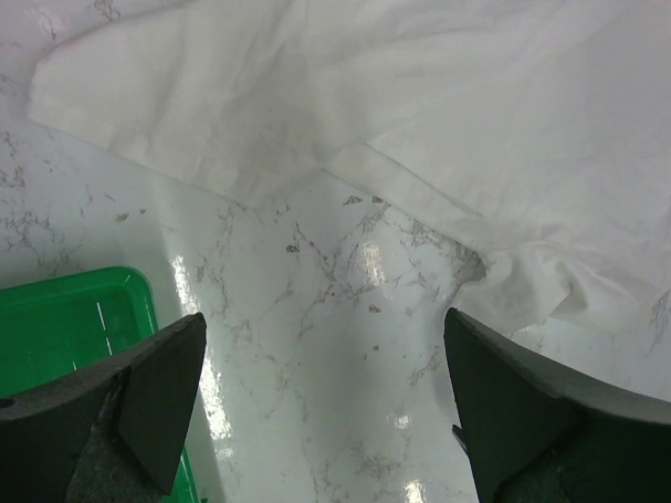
In image terms, to be aligned with the gripper, the white cloth located at x=512, y=122 must travel to the left.
With respect to the fingertips, the green tray located at x=32, y=332 shows up on the left side of the frame.
In this shot, the vertical image direction of the white cloth located at x=512, y=122 with respect to the green tray located at x=32, y=332 is up.
